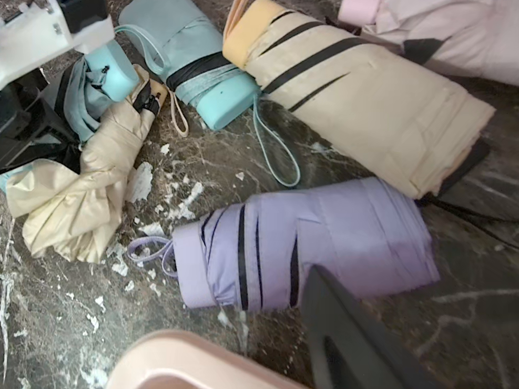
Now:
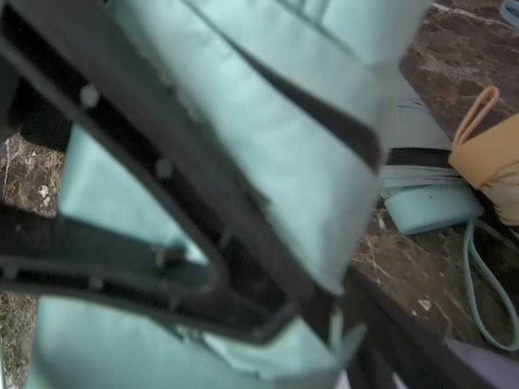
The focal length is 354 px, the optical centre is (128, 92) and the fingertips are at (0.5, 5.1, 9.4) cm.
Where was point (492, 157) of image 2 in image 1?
[244, 41]
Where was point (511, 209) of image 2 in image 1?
[261, 75]
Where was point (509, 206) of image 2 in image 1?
[260, 74]
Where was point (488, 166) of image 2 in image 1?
[242, 49]
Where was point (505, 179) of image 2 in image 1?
[252, 55]
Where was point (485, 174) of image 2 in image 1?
[242, 56]
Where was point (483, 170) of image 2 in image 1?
[241, 53]
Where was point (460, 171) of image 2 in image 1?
[233, 62]
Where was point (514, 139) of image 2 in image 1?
[254, 21]
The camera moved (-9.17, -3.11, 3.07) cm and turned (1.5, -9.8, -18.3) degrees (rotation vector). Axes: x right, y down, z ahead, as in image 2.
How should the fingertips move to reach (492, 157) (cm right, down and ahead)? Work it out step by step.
Same point in image 1: (244, 41)
Lens distortion: small
With the camera's turn undone = (244, 41) rotated by (-1.5, 9.8, 18.3) degrees = (324, 99)
Shift in x = 324 - 492 = -168 px
Pixels from centre = 324 - 128 = 196 px
Depth = (focal length * move right - pixels from centre * move ahead) / shift = (354 * (-9.17) - 196 * 3.07) / (-168) = (-3246.18 - 601.72) / (-168) = -3847.9 / (-168) = 22.9 cm
Right of the camera ≈ 23.7 cm
Down from the camera ≈ 4.0 cm
Offset = (right, down, depth) - fingertips = (23.7, 4.0, 22.9) - (0.5, 5.1, 9.4) = (23.2, -1.1, 13.5) cm
Would the fingertips close on that exact spot? no
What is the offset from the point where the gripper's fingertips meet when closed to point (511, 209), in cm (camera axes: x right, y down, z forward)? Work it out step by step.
Same point in image 1: (261, 75)
Lens distortion: small
With the camera's turn undone = (261, 75) rotated by (-1.5, 9.8, 18.3) degrees = (332, 140)
Shift in x = 332 - 511 = -179 px
Pixels from centre = 332 - 128 = 204 px
Depth = (focal length * move right - pixels from centre * move ahead) / shift = (354 * (-9.17) - 204 * 3.07) / (-179) = (-3246.18 - 626.28) / (-179) = -3872.46 / (-179) = 21.6 cm
Right of the camera ≈ 23.5 cm
Down from the camera ≈ 6.7 cm
Offset = (right, down, depth) - fingertips = (23.5, 6.7, 21.6) - (0.5, 5.1, 9.4) = (23.0, 1.6, 12.2) cm
Would the fingertips close on that exact spot? no
